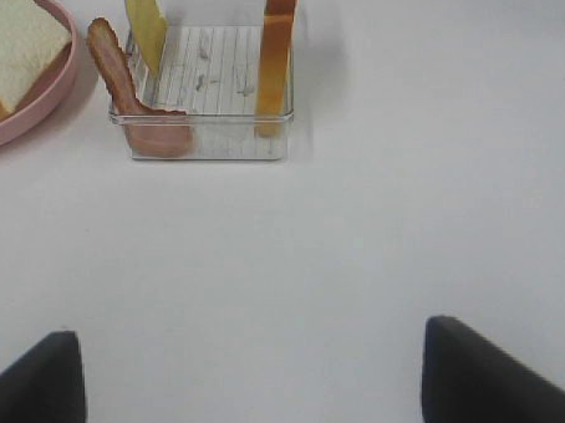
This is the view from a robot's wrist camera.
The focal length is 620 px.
The spot at (41, 386) is at a depth of 9.5 cm.
The offset in depth of the cheese @ (143, 5) relative to the spot at (457, 418) is 40.5 cm.
Along the camera's viewing axis, the upright bread @ (283, 18) is 40.6 cm out.
Given the spot at (387, 403) and the ham @ (126, 86), the farther one from the lens is the ham @ (126, 86).
distance from the spot at (3, 80) to the spot at (555, 55) is roughly 45.9 cm
